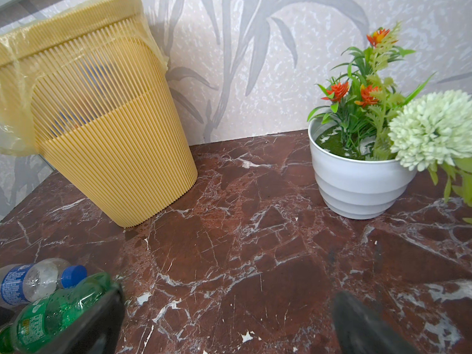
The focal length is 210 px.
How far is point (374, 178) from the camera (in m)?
0.228
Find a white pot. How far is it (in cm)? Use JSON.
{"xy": [361, 187], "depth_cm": 24.3}
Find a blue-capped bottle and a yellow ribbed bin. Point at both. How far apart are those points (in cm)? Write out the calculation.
Blue-capped bottle: at (25, 282), depth: about 31.1 cm
Yellow ribbed bin: at (69, 82), depth: about 25.7 cm
Difference in the image plane: about 27.5 cm
Depth difference = 31.1 - 25.7 = 5.4 cm
Total distance = sqrt(difference in the image plane^2 + depth difference^2) = sqrt(27.5^2 + 5.4^2) = 28.0 cm
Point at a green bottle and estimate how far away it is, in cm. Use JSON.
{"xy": [50, 314], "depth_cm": 26.8}
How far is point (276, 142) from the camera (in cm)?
48.1
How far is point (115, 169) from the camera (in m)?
0.350
